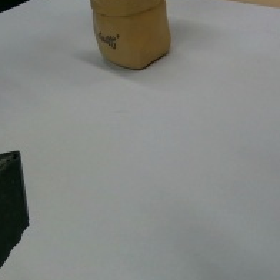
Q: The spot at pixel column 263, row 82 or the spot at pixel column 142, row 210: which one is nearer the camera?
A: The spot at pixel column 142, row 210.
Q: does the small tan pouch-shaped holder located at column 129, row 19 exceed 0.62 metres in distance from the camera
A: No.
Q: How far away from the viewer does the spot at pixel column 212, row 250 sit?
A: Roughly 0.167 metres.
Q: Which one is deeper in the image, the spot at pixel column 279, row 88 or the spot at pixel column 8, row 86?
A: The spot at pixel column 8, row 86.
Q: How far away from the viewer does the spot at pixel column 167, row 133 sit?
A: Roughly 0.244 metres.
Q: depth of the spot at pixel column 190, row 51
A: Roughly 0.334 metres.
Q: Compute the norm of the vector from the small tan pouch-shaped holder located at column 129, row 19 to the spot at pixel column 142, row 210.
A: Roughly 0.186 metres.
